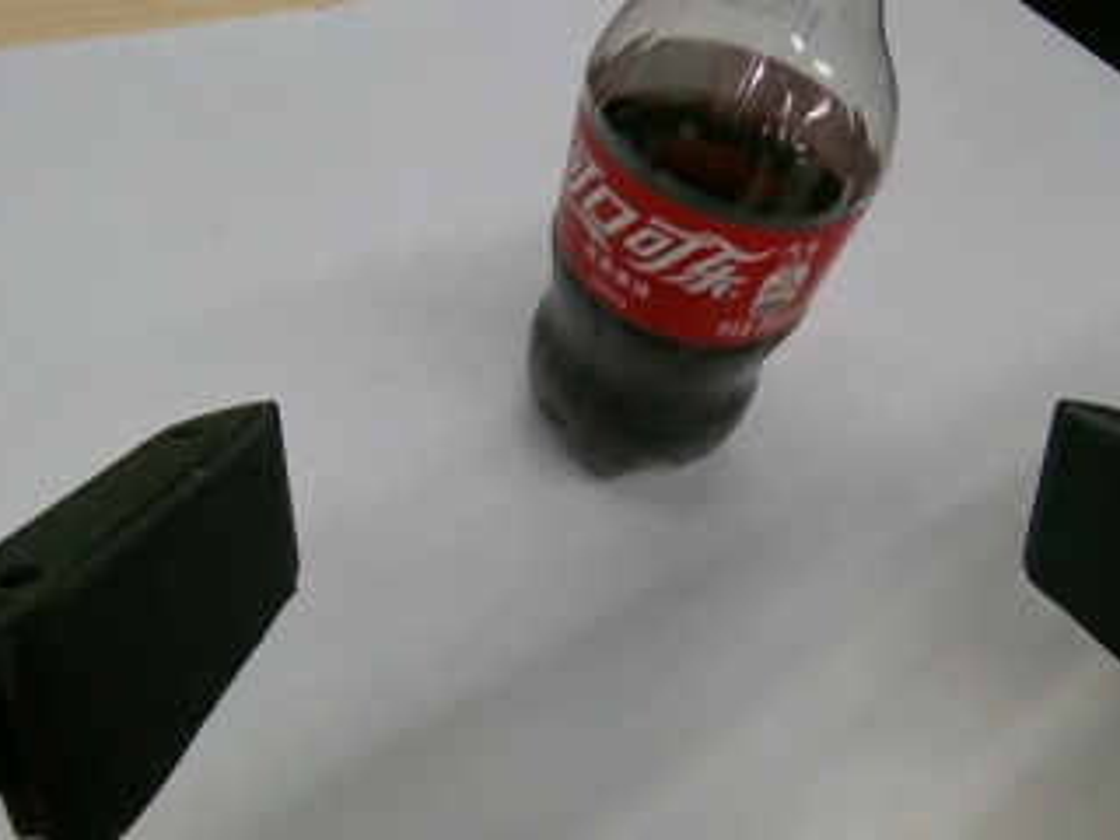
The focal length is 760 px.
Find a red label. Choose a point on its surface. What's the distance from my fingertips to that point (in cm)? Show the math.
Where the fingertips would meet: pixel (674, 470), depth ≈ 11.4 cm
Red label: pixel (708, 278), depth ≈ 14.5 cm
Ahead = object depth − fingertip depth = 14.5 − 11.4 = 3.1 cm
Right of the fingertips ≈ 0.9 cm
Down from the fingertips ≈ -3.5 cm
Total distance = √(ahead² + right² + down²) = √(3.1² + 0.9² + (-3.5)²) = 4.8 cm
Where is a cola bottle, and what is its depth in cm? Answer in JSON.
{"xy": [736, 127], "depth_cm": 13.2}
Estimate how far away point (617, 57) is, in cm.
14.0
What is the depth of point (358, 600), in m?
0.18
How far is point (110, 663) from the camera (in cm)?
6.1
